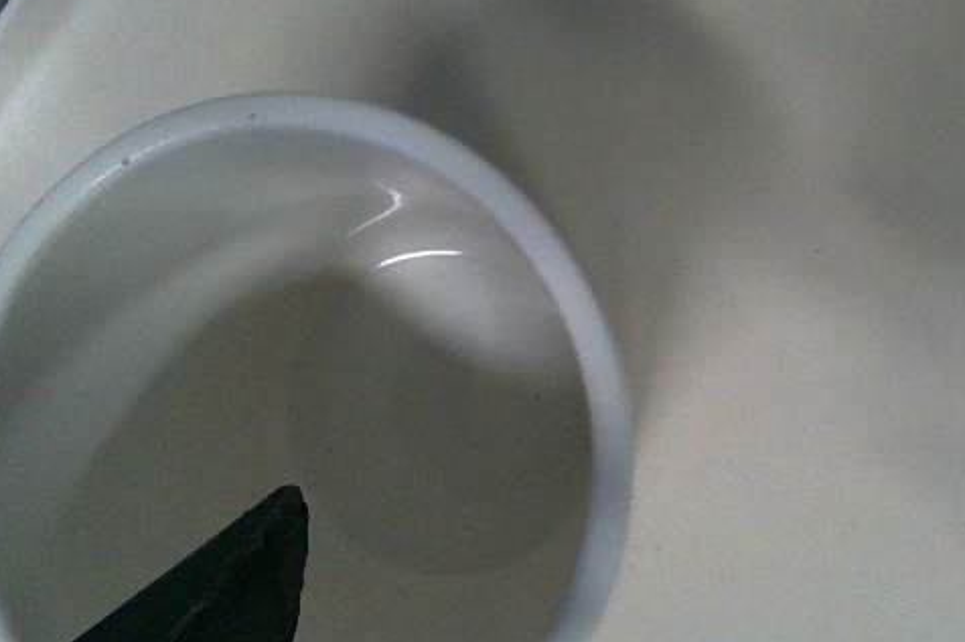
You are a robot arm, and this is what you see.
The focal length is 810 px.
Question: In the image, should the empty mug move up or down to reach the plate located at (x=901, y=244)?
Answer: Up.

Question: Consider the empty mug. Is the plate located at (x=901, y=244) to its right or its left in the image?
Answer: Right.

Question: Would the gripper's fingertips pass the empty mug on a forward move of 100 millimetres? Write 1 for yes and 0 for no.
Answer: 1

